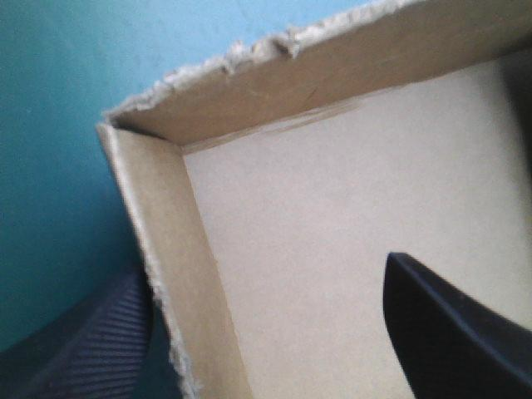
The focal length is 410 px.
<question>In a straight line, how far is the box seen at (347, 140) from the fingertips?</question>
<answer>111mm</answer>
